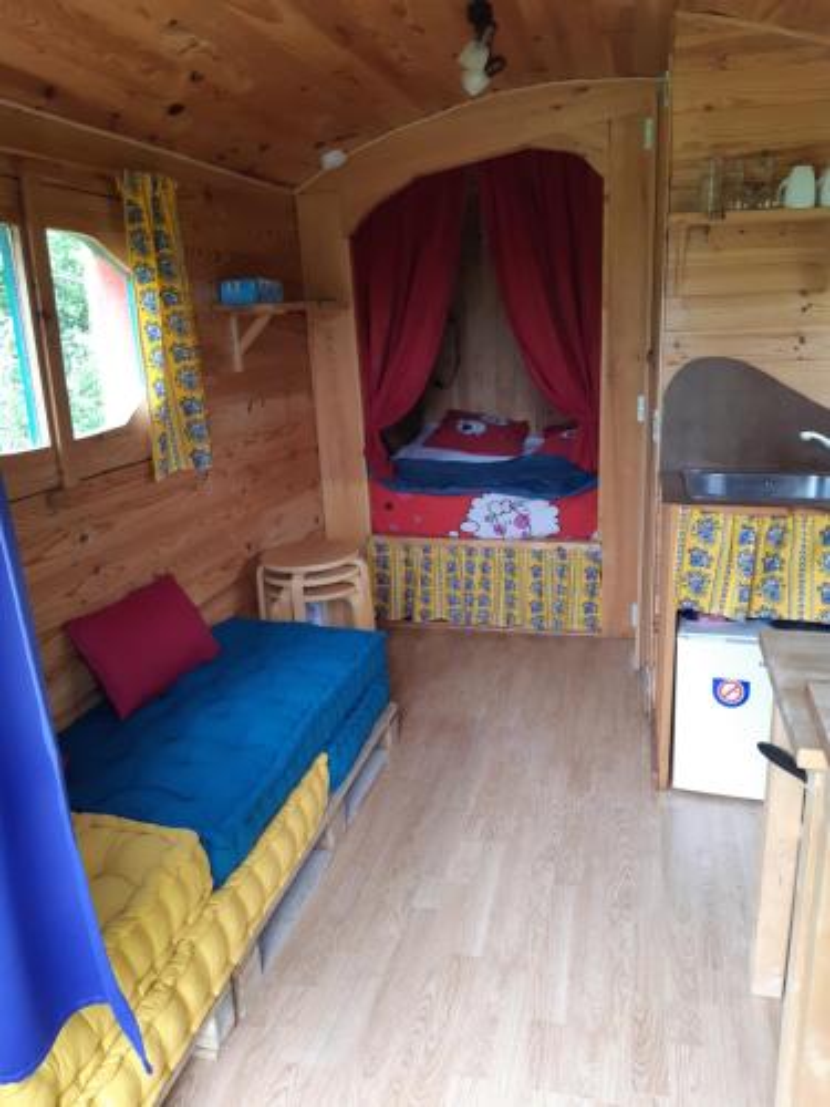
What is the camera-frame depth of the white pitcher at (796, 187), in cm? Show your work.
Edge pixels: (798, 165), (798, 209)
Physical size parallel to the image plane ≈ 13.3 cm
Size in pixels = 209 - 165 = 44 px
Focal length ≈ 860 px
Distance from the camera = focal length × physical size / size in pixels = 860 × 13.3 / 44 = 260.0 cm
